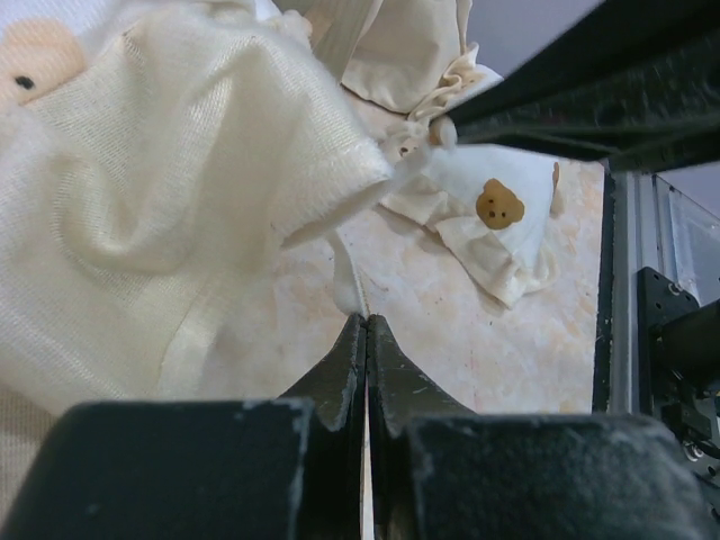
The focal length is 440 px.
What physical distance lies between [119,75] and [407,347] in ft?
0.718

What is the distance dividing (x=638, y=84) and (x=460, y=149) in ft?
0.640

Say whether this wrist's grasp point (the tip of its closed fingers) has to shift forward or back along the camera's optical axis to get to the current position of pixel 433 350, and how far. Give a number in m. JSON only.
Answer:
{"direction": "forward", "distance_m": 0.143}

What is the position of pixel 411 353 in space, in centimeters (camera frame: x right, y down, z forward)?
(2.9, 5.4, 28.4)

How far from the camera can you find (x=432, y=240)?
34.7cm

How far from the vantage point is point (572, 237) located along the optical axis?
0.431 metres

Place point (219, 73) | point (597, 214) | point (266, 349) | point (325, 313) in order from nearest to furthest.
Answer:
1. point (219, 73)
2. point (266, 349)
3. point (325, 313)
4. point (597, 214)

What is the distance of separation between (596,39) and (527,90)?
28 millimetres

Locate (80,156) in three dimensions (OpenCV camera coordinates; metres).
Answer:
(-0.064, -0.025, 0.097)

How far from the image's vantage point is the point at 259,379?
0.236 metres

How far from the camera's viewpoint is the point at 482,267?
33.9 centimetres

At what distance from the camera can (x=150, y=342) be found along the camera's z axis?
0.358 feet

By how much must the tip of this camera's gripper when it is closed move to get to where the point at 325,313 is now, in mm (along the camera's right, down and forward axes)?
(-26, 7, 124)

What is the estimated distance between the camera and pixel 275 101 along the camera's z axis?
88 mm

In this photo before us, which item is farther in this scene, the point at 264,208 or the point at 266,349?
the point at 266,349

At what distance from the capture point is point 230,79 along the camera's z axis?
8.8cm

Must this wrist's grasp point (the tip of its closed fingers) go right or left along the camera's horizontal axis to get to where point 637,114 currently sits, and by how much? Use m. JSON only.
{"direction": "right", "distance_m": 0.084}

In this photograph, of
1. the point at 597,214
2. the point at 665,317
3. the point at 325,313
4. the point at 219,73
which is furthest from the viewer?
the point at 597,214

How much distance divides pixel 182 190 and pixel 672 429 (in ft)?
1.286

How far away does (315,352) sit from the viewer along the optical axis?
0.257 m

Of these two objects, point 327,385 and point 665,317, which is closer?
point 327,385

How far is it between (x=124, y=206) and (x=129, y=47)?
5.0 cm

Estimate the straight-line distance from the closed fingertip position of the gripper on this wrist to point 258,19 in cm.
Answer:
12.5

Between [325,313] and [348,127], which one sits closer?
[348,127]

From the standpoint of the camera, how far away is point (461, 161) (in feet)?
1.063

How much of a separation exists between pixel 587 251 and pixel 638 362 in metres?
0.116

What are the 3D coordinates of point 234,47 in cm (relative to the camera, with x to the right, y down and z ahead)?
(-2.6, -4.4, 8.7)
